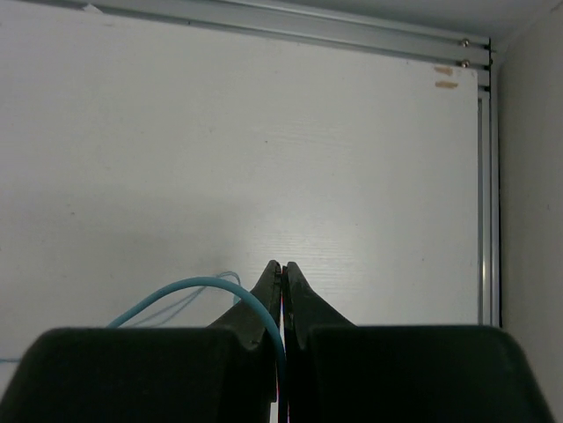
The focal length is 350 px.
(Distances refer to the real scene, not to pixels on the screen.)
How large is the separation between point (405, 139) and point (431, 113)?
2.02 inches

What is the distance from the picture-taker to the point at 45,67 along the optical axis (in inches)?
13.85

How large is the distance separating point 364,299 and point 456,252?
0.129 m

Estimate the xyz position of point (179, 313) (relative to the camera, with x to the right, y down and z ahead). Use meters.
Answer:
(-0.110, 0.102, 0.356)

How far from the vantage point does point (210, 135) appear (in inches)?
14.81

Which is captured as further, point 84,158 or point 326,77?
point 326,77

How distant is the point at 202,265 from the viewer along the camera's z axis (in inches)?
14.31

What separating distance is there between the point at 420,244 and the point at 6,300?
0.437m

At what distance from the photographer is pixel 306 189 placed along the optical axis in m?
0.390

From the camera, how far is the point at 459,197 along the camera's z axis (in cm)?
42.3

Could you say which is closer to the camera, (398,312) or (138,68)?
(138,68)

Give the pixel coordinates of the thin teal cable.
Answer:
[198, 295]

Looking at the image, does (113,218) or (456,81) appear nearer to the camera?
(113,218)

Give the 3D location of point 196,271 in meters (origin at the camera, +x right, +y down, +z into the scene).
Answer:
(-0.093, 0.061, 0.362)

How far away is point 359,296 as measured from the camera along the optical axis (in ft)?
1.280

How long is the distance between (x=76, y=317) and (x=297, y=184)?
263mm

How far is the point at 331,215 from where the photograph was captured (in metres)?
0.392

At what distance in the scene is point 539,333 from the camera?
16.25 inches
